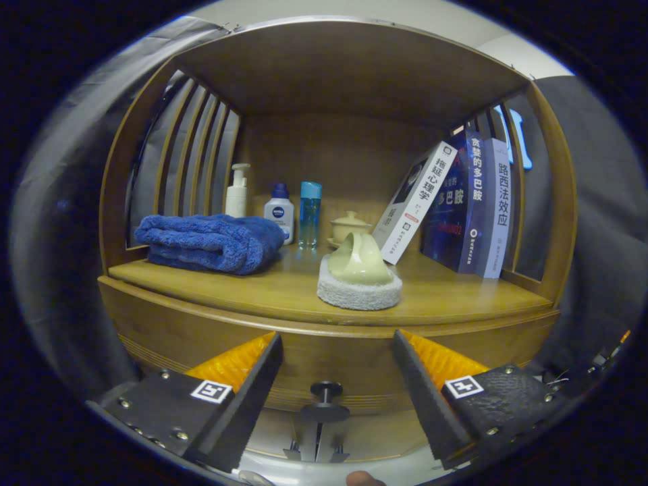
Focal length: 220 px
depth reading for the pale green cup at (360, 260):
0.175 metres
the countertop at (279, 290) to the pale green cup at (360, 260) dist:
0.078 metres
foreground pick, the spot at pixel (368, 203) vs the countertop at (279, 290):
The countertop at (279, 290)
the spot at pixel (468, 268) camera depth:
0.282 metres
